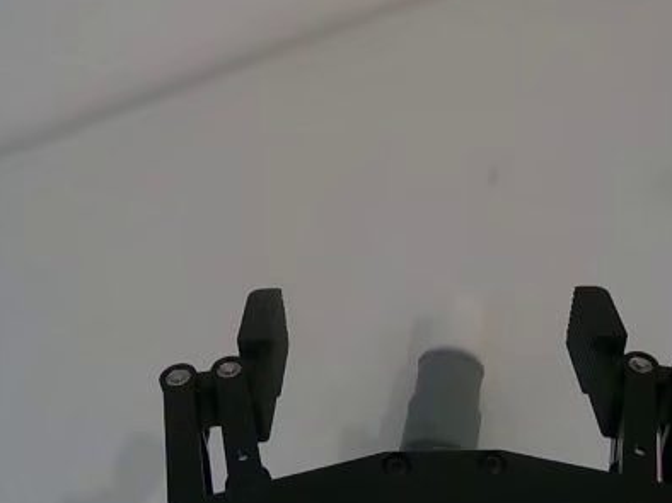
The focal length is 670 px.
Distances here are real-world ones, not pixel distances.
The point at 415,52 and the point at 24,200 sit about 26.7 cm from each other.
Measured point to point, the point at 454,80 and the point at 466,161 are 7.9 cm apart.
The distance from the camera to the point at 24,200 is 38.6 cm.
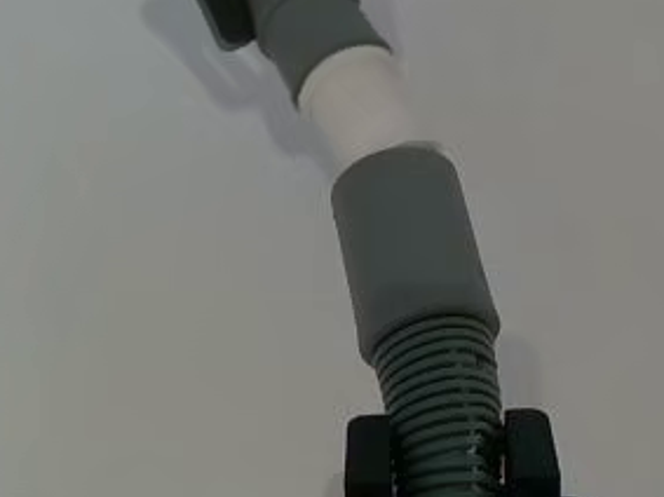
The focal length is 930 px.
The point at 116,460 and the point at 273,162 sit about 12.0 cm from each other.
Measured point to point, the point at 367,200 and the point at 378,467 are 5.4 cm apart.
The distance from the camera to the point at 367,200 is 18.3 cm.
